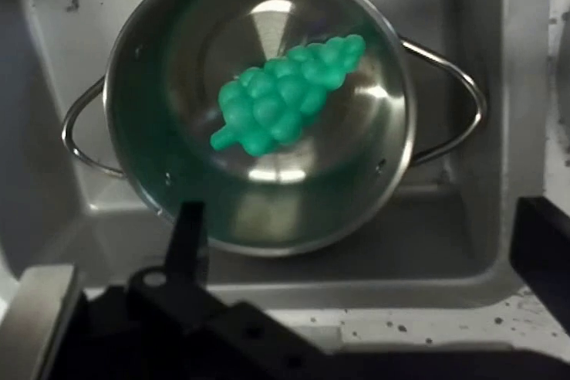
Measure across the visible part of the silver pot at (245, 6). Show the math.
Physical size ~ 12.7 cm
Edge pixels: (131, 16), (392, 192)
Apparent size = sqrt((392 - 131)**2 + (192 - 16)**2) = 315 px
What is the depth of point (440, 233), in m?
0.257
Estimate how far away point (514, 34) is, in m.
0.198
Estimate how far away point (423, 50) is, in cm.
20.8
